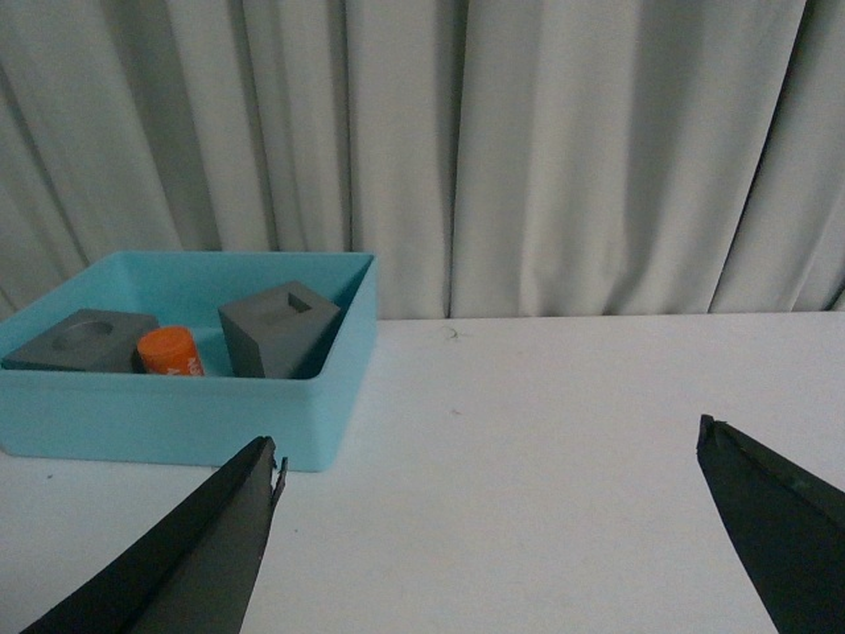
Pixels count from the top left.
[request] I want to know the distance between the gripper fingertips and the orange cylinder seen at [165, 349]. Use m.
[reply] About 0.429 m from the orange cylinder seen at [165, 349].
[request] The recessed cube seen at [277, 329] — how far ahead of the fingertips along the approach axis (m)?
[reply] 0.340 m ahead.
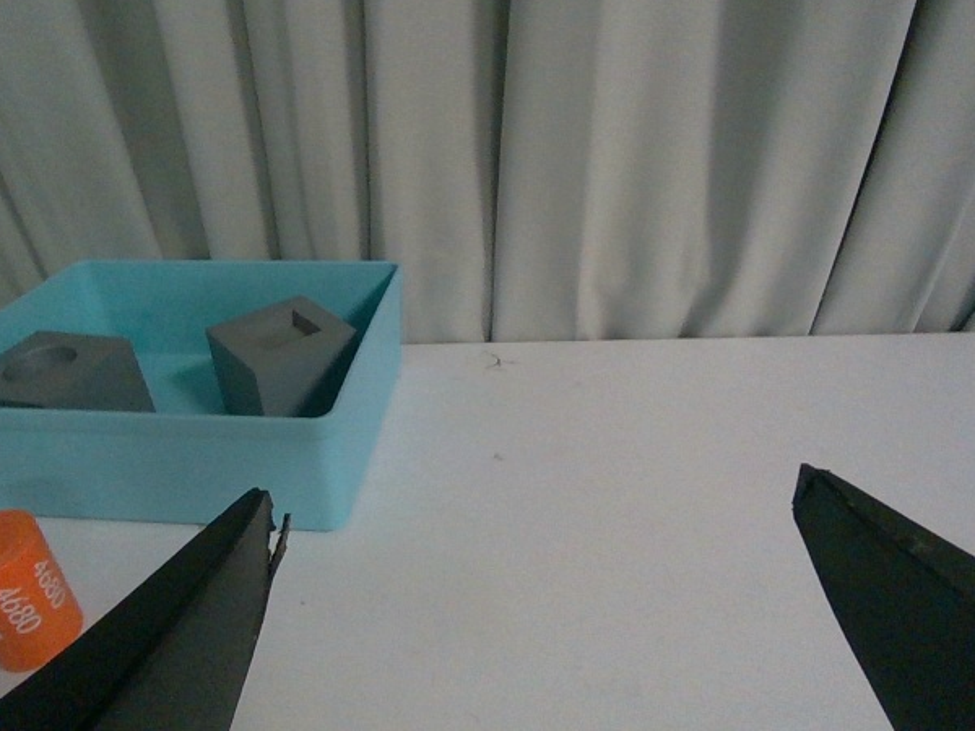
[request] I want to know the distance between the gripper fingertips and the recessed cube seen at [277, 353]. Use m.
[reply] About 0.409 m from the recessed cube seen at [277, 353].
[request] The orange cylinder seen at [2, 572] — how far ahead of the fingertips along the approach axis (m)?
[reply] 0.150 m ahead.
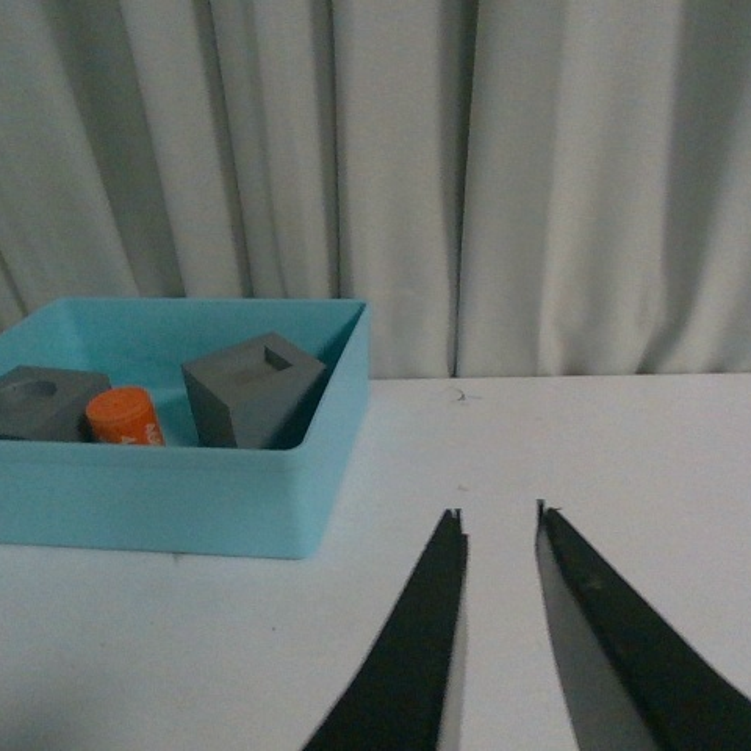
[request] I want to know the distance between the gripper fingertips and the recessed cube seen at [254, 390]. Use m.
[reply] About 0.408 m from the recessed cube seen at [254, 390].
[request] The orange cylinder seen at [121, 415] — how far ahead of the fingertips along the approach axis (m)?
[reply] 0.310 m ahead.
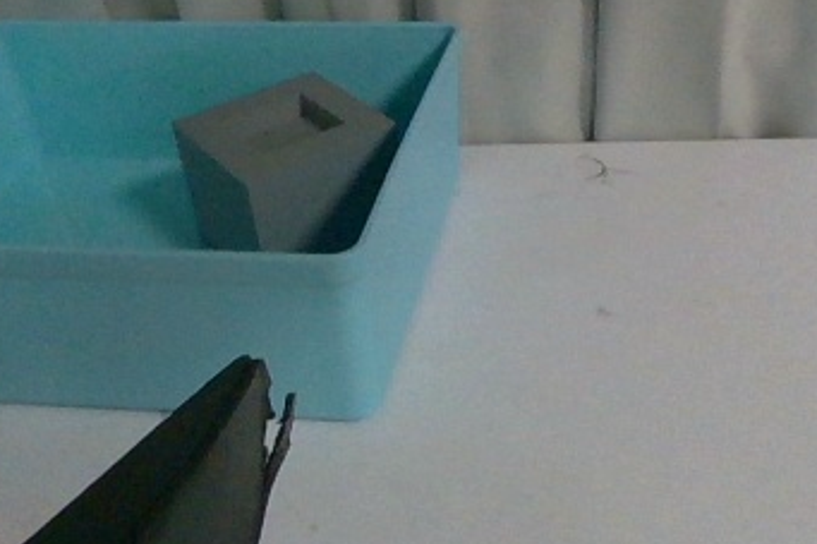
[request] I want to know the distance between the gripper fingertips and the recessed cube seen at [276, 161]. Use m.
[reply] About 0.408 m from the recessed cube seen at [276, 161].
